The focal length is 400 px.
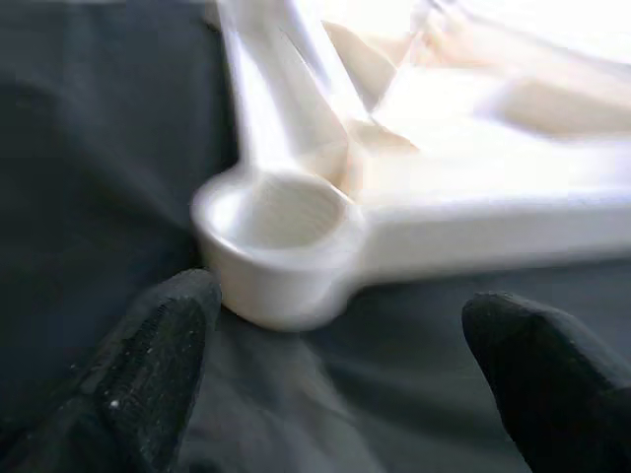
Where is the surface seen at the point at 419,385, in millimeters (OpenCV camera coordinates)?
(33, 49, 131)

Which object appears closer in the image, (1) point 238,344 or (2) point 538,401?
(2) point 538,401

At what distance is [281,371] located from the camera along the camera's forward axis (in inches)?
5.14

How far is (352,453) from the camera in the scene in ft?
0.383

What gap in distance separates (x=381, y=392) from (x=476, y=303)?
0.051m

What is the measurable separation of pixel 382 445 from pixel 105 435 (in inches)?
3.39

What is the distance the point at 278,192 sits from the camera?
0.139 metres

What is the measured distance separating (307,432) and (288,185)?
0.257ft

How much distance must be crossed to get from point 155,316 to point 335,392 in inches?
3.00

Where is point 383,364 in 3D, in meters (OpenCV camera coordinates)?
(0.022, 0.044, 0.137)

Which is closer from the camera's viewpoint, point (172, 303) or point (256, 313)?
point (172, 303)

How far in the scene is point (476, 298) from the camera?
0.323ft

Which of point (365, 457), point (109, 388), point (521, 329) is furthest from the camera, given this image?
point (365, 457)

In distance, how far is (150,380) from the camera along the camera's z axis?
63 millimetres

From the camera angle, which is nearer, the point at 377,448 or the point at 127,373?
the point at 127,373

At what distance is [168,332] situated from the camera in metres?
0.071

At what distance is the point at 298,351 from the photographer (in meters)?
0.137

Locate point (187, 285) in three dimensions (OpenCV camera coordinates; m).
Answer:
(-0.029, 0.011, 0.088)

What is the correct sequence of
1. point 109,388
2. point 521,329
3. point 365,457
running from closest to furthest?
point 109,388
point 521,329
point 365,457

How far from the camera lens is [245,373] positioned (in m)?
0.128

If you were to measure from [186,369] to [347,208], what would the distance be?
0.072 metres

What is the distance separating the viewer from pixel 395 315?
148 mm
